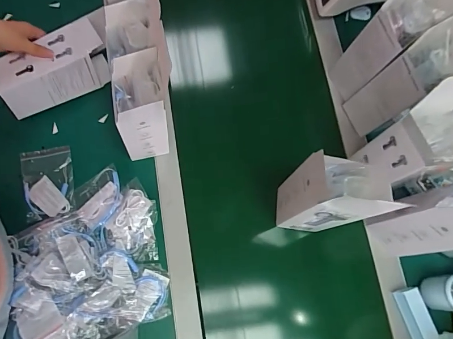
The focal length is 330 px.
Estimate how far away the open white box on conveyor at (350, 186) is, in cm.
49.3
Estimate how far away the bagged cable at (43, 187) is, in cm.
57.8
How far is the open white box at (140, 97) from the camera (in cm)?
51.3
